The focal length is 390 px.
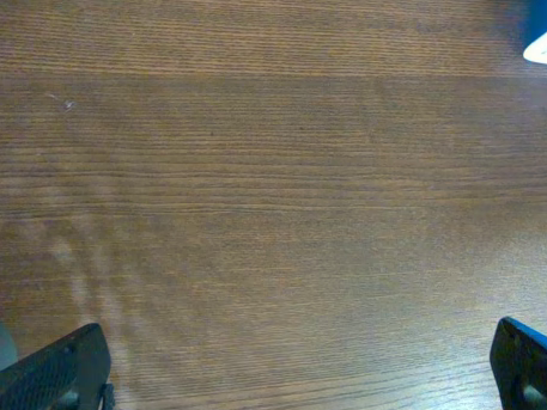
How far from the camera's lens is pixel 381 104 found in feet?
0.995

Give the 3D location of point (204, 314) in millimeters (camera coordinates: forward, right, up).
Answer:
(305, -53, -85)

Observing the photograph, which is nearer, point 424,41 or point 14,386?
point 14,386

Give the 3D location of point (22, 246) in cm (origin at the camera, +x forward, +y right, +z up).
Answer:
(29.7, -18.3, -3.1)

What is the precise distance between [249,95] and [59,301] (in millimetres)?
210

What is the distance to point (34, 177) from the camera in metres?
0.295

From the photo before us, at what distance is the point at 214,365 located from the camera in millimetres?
307

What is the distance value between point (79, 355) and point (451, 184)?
0.295 m

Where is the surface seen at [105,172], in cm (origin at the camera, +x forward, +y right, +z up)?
(29.7, -12.3, 2.4)

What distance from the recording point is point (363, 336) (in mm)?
311

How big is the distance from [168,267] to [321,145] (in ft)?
0.493

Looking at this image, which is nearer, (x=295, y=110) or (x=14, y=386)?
(x=14, y=386)

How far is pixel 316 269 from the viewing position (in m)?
0.307

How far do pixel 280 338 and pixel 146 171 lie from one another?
165 mm

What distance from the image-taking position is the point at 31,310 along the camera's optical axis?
0.981 ft

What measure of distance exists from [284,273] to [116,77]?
19.3 cm

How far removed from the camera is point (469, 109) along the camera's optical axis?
30.6 cm

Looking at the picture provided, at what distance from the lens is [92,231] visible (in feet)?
0.978

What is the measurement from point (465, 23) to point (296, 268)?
0.790 feet

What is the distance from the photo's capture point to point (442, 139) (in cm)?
30.6

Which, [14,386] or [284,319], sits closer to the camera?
[14,386]
